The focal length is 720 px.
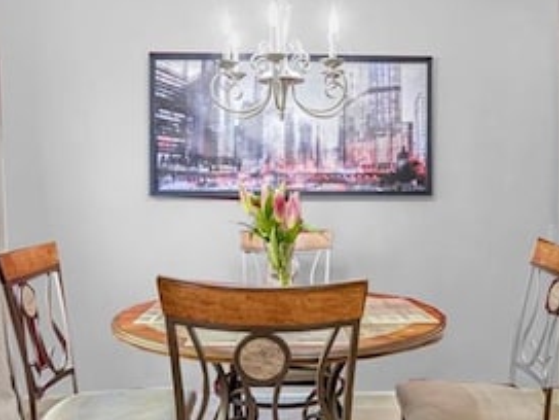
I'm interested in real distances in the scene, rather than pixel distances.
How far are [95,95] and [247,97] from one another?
0.81 meters

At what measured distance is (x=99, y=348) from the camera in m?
3.90

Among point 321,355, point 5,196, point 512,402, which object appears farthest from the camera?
point 5,196

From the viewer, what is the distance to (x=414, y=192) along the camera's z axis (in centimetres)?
387

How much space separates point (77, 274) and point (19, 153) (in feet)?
2.35

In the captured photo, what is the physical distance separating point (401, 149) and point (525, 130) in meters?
0.70

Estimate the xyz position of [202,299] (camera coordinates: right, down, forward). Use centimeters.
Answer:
(-18, 21, 173)

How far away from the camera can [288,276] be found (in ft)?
8.24

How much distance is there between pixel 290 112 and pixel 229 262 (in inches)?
34.1

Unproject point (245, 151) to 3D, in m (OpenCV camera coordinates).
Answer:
(-0.18, -0.32, 3.83)

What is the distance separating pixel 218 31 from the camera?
384cm

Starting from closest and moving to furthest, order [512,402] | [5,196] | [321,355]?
[321,355] → [512,402] → [5,196]

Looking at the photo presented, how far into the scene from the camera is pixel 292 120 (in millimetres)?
3824

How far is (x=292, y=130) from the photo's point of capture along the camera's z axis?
12.6 feet

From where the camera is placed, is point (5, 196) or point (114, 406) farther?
point (5, 196)

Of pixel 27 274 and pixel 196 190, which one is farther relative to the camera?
pixel 196 190

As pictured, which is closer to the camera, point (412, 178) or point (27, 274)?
point (27, 274)

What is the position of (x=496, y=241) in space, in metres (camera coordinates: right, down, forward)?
(1.19, 0.17, 3.91)

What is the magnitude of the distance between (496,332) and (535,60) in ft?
4.95

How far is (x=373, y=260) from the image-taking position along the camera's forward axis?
12.8 feet

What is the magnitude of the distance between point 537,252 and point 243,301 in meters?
1.34

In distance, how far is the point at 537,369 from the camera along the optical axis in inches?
97.7

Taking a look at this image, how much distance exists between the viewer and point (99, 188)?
153 inches
